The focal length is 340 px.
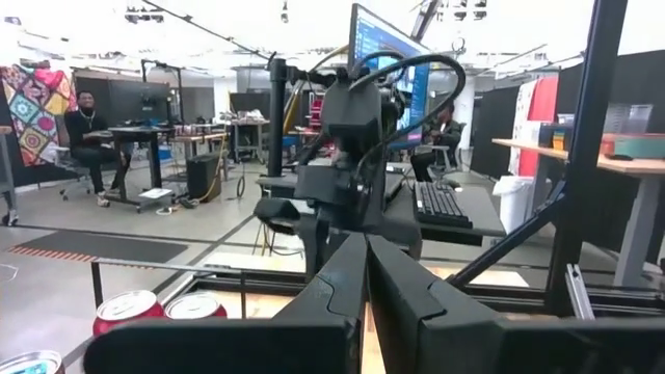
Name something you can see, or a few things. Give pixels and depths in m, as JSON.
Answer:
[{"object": "person", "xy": [91, 129], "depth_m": 3.841}, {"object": "black keyboard", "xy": [442, 203], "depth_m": 1.077}, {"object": "lit computer monitor", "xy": [387, 43], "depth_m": 1.041}]

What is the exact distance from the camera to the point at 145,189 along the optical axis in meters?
4.263

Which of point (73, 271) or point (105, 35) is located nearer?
point (73, 271)

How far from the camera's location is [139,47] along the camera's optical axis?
4.928 metres

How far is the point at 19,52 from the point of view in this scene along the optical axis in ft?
13.553

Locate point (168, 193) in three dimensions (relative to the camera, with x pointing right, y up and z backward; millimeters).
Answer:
(-1994, -44, -4012)

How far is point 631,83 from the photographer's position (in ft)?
8.378

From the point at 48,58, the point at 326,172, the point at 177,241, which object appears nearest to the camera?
the point at 326,172

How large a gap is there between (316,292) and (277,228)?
35.3 cm

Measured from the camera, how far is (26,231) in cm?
314.7

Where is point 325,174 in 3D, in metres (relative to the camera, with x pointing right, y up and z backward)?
(-0.009, 0.015, -0.319)

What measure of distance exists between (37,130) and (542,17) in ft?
21.918

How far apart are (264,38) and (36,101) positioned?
3.057 meters

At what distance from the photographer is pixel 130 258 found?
2702mm

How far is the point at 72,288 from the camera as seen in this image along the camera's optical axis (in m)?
2.244

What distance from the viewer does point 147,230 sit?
128.58 inches

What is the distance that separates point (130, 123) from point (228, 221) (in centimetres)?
161.8

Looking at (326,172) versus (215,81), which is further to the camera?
(215,81)
